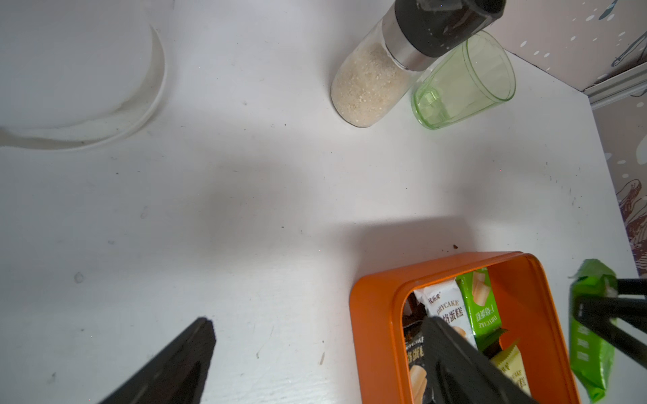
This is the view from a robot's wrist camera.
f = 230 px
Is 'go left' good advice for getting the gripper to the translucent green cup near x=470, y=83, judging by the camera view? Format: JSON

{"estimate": "no"}

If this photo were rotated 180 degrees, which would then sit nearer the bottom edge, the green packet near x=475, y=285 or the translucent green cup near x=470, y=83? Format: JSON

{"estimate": "the translucent green cup"}

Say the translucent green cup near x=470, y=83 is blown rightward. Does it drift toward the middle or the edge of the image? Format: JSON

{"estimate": "the edge"}

